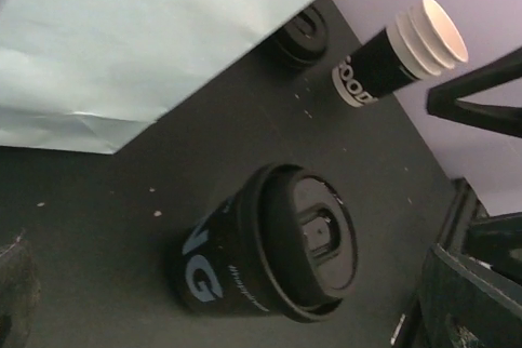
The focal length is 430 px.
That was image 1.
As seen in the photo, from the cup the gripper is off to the left.
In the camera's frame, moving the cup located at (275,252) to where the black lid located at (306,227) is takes 1.8 cm right, 0.9 cm up and 1.2 cm forward.
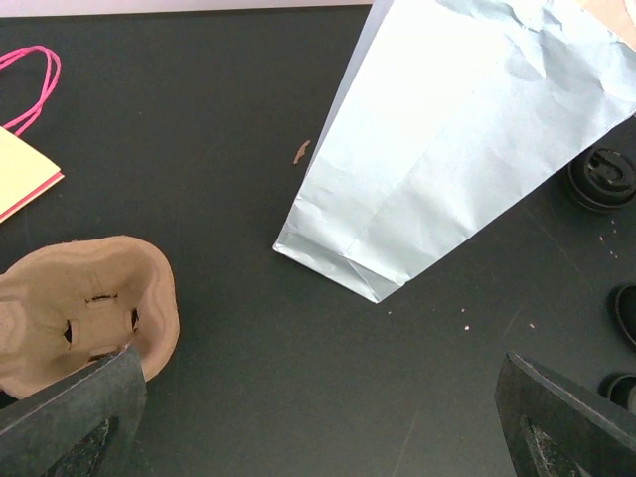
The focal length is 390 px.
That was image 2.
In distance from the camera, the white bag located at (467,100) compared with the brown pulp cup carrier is closer.
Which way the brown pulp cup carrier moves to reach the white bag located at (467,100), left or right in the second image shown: right.
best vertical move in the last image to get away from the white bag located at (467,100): down
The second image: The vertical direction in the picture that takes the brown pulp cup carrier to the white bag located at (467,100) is up.
